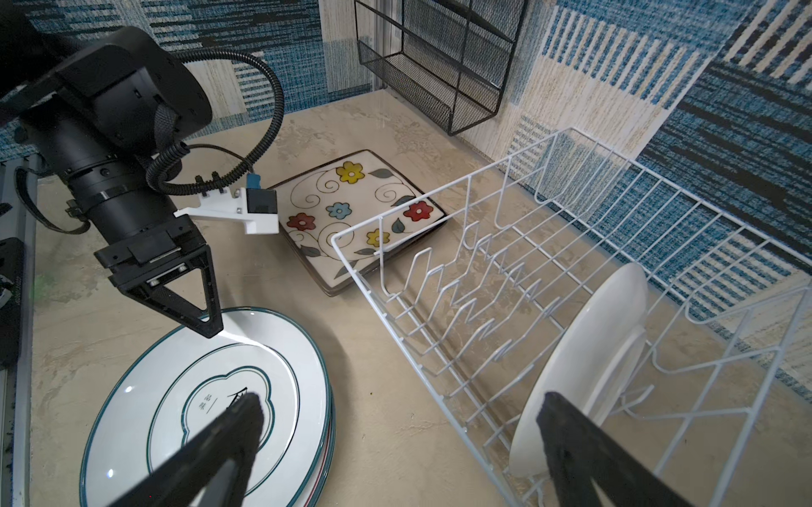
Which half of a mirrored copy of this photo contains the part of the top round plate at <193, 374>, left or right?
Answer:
right
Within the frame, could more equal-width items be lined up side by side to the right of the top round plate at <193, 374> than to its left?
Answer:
yes
